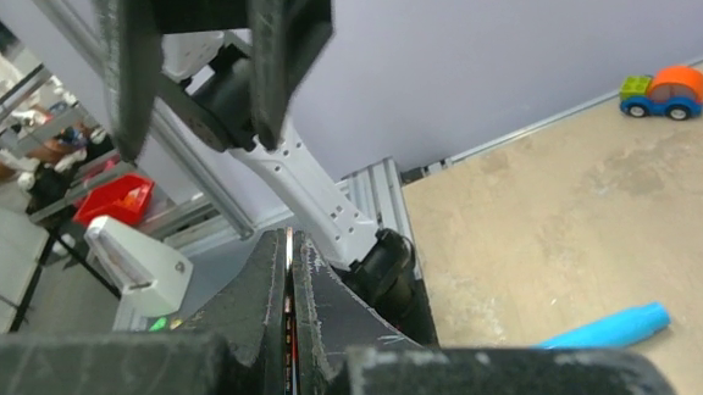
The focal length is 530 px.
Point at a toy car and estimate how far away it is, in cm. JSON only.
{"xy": [665, 94], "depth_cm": 69.4}
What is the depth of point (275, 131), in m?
0.15
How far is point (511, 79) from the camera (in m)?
0.83
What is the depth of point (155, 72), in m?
0.18
